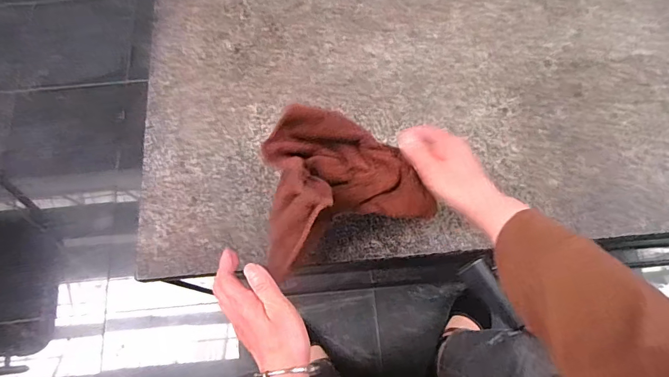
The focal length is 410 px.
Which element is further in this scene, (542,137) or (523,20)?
(523,20)

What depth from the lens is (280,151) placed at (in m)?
0.442

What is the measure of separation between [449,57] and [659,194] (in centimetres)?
32.7

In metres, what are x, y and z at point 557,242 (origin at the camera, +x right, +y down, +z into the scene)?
(0.172, 0.042, 0.318)

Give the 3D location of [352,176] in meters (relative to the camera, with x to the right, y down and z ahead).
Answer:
(0.020, -0.013, 0.452)

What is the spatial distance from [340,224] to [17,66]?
1.107 m

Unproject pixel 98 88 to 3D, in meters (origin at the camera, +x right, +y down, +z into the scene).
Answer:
(-0.636, -0.270, 1.109)

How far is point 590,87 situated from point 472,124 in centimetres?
18.0

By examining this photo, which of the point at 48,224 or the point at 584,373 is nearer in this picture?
the point at 584,373

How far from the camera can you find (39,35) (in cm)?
110.3

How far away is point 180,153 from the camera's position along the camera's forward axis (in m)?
0.573

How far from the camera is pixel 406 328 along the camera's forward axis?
2.921 feet

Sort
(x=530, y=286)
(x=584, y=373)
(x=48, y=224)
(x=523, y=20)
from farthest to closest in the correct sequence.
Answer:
(x=48, y=224) > (x=523, y=20) > (x=530, y=286) > (x=584, y=373)

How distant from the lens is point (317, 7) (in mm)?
640

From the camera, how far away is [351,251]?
524 mm

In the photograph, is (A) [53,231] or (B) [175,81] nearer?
(B) [175,81]

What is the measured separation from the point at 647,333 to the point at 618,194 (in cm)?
32.3

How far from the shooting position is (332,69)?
1.991 feet

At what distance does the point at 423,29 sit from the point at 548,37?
0.185 m

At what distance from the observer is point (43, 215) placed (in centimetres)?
95.7

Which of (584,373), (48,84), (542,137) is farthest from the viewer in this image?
(48,84)

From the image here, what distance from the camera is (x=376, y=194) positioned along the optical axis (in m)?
0.439

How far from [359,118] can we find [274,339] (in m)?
0.326
